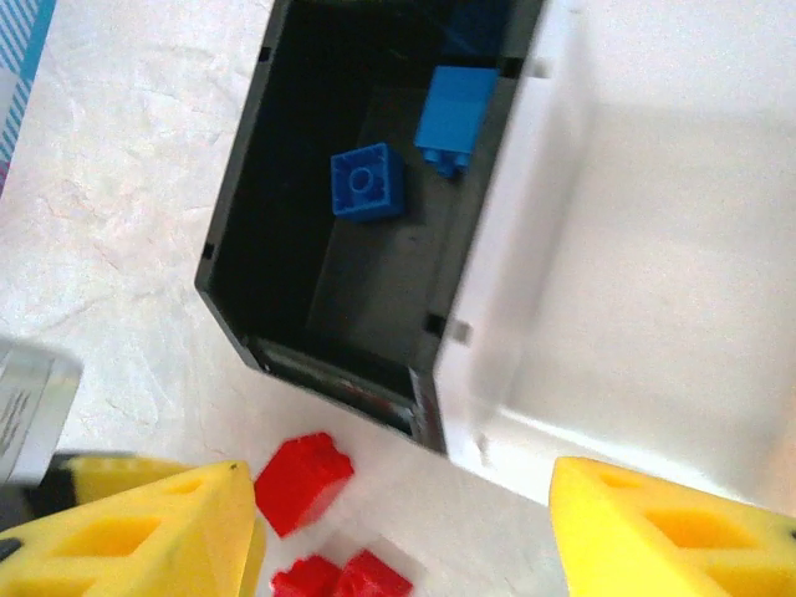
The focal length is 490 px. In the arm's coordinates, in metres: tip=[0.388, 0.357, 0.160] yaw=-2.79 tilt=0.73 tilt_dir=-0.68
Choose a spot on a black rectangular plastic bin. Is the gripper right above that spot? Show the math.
Black rectangular plastic bin: pixel (332, 305)
Where the gripper would land: (533, 419)
Error right in the picture: about -0.106 m
Error up in the picture: about 0.060 m
Picture right, in the arm's axes = (cos(yaw), sin(yaw)) = (cos(-2.79), sin(-2.79)) = (-0.939, -0.344)
Picture up, in the arm's axes = (-sin(yaw), cos(yaw)) = (0.344, -0.939)
Move = error right * picture right + error up * picture up = -0.106 * (-0.939, -0.344) + 0.060 * (0.344, -0.939) = (0.120, -0.020) m
Target = tip + move = (0.388, 0.357) + (0.120, -0.020) = (0.508, 0.337) m
Length of the move = sqrt(0.120^2 + (-0.020)^2) = 0.122 m
Lined up (within 0.02 m)? 0.122 >= 0.02, so no
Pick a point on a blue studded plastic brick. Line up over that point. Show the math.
Blue studded plastic brick: pixel (368, 173)
Where the gripper would land: (533, 419)
Error right in the picture: about -0.069 m
Error up in the picture: about 0.121 m
Picture right, in the arm's axes = (cos(yaw), sin(yaw)) = (cos(-2.79), sin(-2.79)) = (-0.939, -0.344)
Picture up, in the arm's axes = (-sin(yaw), cos(yaw)) = (0.344, -0.939)
Move = error right * picture right + error up * picture up = -0.069 * (-0.939, -0.344) + 0.121 * (0.344, -0.939) = (0.106, -0.090) m
Target = tip + move = (0.388, 0.357) + (0.106, -0.090) = (0.494, 0.267) m
Length of the move = sqrt(0.106^2 + (-0.090)^2) = 0.139 m
Lined up before moving (within 0.02 m)? 0.139 >= 0.02, so no
